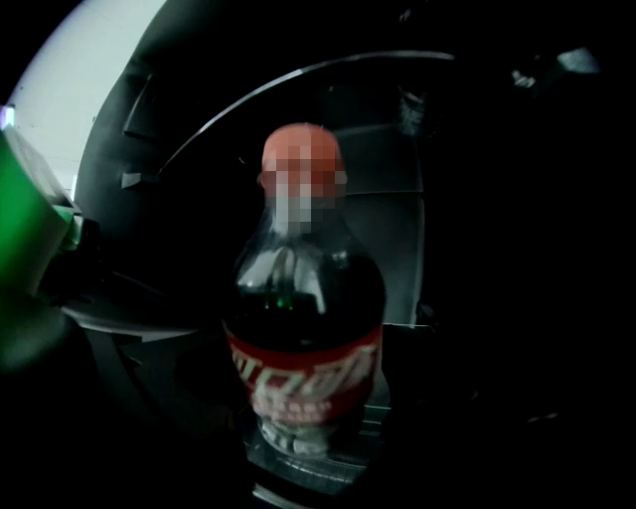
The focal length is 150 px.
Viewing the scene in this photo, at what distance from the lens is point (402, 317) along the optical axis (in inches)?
8.58

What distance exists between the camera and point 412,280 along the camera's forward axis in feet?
0.684
